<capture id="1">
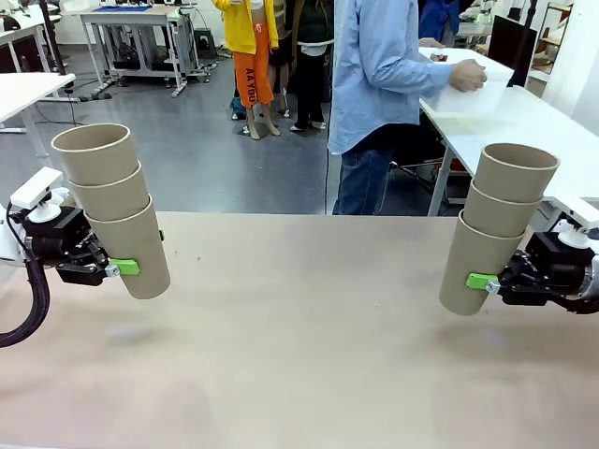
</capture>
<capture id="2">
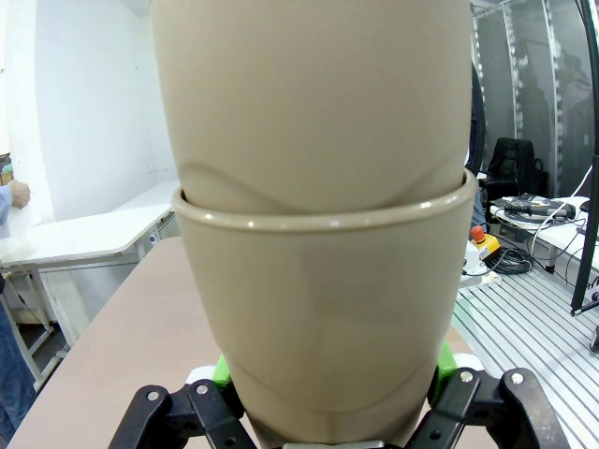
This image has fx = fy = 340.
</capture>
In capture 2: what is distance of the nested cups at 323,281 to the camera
6.4 centimetres or so.
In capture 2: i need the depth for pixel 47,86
Close to 142.0 centimetres.
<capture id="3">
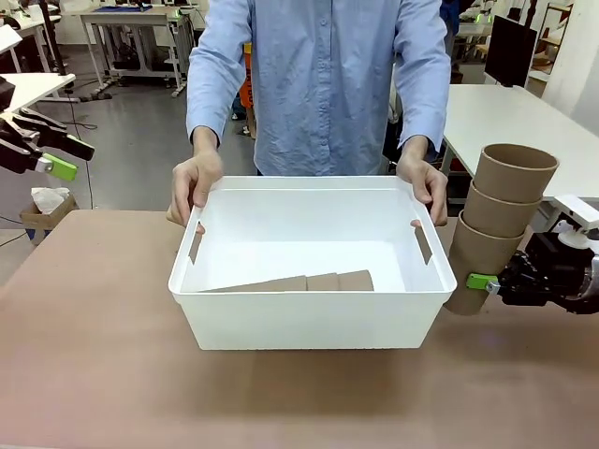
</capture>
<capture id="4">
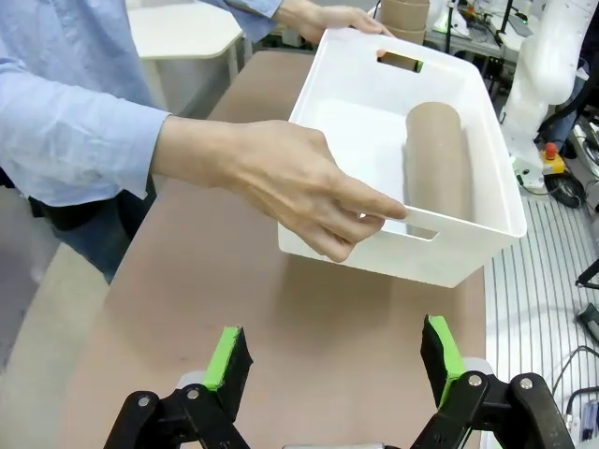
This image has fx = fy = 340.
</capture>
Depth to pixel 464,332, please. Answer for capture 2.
About 61.5 centimetres.
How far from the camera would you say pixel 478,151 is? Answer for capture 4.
40.7 centimetres, roughly.
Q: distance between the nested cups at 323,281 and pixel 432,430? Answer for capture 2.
Straight line: 5.2 centimetres.
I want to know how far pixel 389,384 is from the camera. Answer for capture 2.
Close to 8.0 centimetres.
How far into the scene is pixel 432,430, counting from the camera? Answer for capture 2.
Roughly 7.2 centimetres from the viewpoint.
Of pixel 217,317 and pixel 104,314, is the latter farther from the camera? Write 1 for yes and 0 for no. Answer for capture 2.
1
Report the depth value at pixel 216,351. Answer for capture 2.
It's 44.9 centimetres away.
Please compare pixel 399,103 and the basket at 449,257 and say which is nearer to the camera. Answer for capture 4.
the basket at 449,257
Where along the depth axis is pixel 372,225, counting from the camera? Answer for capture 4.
The depth is 26.5 centimetres.
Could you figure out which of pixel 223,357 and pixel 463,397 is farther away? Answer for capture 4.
Farther: pixel 223,357
